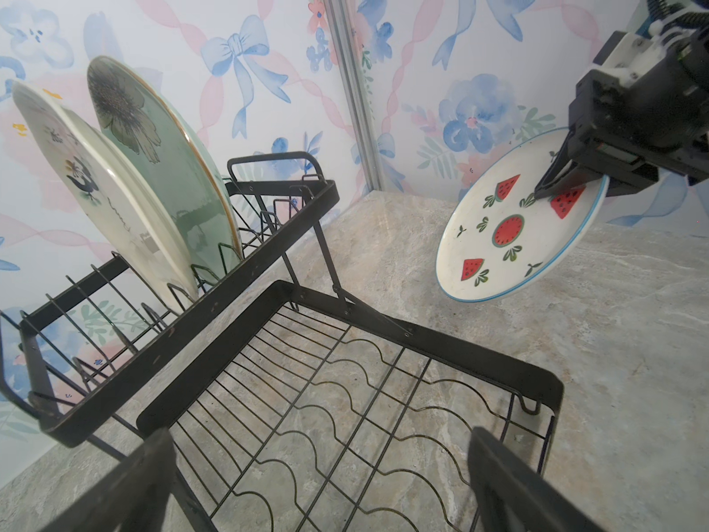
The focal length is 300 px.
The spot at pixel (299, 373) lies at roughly 17 inches from the camera.
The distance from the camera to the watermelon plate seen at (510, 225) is 14 inches.
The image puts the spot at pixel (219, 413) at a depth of 16 inches.
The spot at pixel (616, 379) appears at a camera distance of 13 inches.
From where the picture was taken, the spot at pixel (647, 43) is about 11 inches away.
